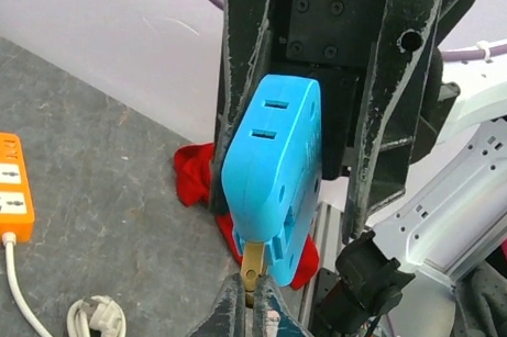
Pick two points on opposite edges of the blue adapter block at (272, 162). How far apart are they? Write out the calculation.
True span ≈ 5.5 cm
Opposite edges: (260, 240), (287, 75)
Span in pixels = sqrt((287 - 260)^2 + (240 - 75)^2) = 167 px
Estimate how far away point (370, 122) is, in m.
0.166
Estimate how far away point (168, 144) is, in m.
0.815
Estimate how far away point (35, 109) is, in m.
0.714
